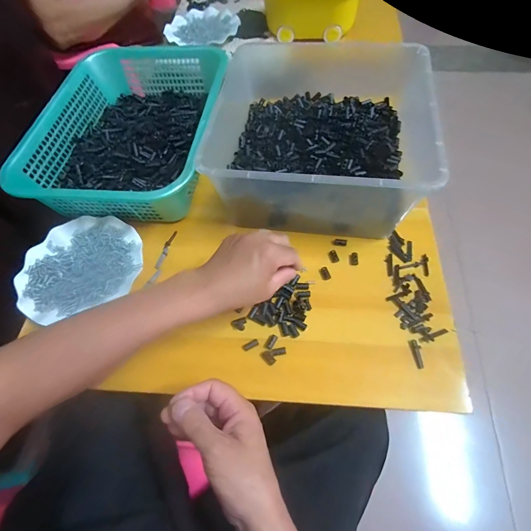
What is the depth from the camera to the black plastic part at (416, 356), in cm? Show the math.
Edge pixels: (412, 339), (422, 369)
True span across the line of sight ≈ 3.9 cm
Span in the image = √((422 − 412)² + (369 − 339)²) = 32 px
Focal length ≈ 320 px
Depth = focal length × true span / span in the image = 320 × 3.9 / 32 = 39.0 cm
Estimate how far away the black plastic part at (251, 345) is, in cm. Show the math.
Edge pixels: (242, 349), (258, 340)
True span across the line of sight ≈ 2.4 cm
Span in the image = √((258 − 242)² + (349 − 340)²) = 18 px
Depth = focal length × true span / span in the image = 320 × 2.4 / 18 = 42.7 cm
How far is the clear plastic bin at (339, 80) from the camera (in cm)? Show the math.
Edge pixels: (195, 159), (447, 159)
True span across the line of sight ≈ 38.9 cm
Span in the image = 447 − 195 = 252 px
Depth = focal length × true span / span in the image = 320 × 38.9 / 252 = 49.4 cm
